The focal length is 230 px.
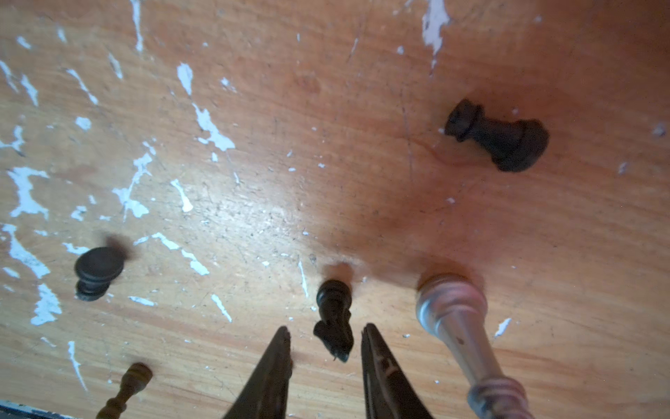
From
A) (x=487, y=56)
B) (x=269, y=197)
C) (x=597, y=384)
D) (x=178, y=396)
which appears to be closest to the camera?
(x=487, y=56)

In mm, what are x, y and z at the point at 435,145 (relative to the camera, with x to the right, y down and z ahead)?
(42, -21, 91)

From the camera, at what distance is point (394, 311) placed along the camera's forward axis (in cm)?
12.3

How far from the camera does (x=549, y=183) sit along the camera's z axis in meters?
0.094

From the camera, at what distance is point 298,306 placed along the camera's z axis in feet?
0.415

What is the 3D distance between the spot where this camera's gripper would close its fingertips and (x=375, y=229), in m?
0.047

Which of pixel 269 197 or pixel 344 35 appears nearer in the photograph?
pixel 344 35

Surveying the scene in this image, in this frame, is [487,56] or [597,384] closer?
[487,56]

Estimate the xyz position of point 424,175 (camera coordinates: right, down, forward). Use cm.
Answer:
(3.9, -1.1, 9.6)

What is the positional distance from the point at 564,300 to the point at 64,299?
270 mm

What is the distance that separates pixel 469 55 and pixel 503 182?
47 mm

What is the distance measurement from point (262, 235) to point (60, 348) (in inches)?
6.71

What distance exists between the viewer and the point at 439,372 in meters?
0.137

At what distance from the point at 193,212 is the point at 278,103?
63mm

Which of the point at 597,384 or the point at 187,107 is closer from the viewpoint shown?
the point at 187,107

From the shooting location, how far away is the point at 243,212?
0.356 ft

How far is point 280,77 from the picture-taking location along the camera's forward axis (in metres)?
0.087

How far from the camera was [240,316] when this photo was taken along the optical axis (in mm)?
132

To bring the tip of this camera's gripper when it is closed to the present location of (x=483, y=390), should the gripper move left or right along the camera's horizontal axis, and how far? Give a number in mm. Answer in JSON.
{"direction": "right", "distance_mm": 50}

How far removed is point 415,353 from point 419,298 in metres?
0.044

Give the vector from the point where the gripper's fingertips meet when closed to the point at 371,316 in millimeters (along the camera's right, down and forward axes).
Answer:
(23, 5, 30)

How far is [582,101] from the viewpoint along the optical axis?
8.3 centimetres

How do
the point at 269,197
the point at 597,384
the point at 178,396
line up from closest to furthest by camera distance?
the point at 269,197 < the point at 597,384 < the point at 178,396

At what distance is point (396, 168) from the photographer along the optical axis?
9.6 cm

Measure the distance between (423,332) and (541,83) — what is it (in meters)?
0.115

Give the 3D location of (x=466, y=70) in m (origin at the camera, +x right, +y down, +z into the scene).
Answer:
(0.048, -0.044, 0.082)

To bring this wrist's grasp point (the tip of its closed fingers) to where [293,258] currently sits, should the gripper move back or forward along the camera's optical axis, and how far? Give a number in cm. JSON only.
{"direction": "forward", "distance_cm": 2.0}
